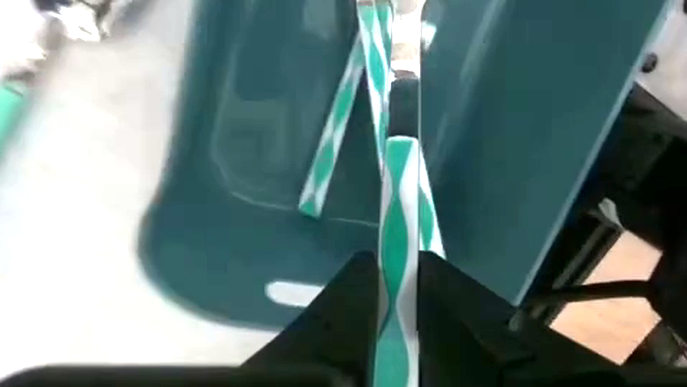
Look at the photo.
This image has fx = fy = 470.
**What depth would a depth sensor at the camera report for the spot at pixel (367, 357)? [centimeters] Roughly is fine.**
~6 cm.

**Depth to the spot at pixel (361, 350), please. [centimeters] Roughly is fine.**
~6 cm.

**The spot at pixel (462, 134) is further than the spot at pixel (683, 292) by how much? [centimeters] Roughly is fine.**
~7 cm.

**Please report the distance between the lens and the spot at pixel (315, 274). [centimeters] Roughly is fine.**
~20 cm.

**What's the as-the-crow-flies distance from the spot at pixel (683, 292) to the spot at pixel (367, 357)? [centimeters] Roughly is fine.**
~15 cm.

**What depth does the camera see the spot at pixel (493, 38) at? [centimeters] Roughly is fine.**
~21 cm.

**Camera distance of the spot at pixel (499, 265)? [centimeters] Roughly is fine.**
~20 cm.

